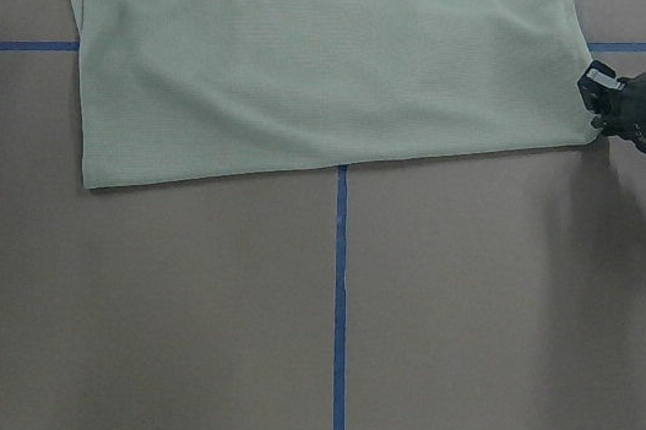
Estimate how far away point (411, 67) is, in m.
0.865
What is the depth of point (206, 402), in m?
0.768
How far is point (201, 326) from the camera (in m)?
0.797
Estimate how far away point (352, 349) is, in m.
0.788
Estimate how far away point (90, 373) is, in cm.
78.1
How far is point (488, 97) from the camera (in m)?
0.870
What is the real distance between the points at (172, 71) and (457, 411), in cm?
42.2
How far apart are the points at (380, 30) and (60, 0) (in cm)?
34.3
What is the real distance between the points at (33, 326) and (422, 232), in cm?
37.3
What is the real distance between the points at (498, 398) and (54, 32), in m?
0.579
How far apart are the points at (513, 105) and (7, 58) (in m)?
0.525
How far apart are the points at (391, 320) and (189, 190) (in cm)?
23.5
